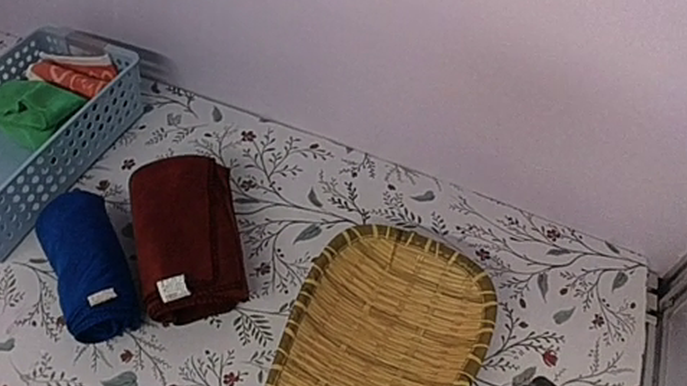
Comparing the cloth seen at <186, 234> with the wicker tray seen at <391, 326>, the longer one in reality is the wicker tray.
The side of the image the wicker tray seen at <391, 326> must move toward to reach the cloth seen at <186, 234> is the left.
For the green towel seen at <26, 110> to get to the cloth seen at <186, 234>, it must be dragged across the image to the right.
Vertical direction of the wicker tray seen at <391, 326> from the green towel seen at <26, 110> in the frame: down
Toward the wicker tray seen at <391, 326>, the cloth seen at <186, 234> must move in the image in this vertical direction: down.
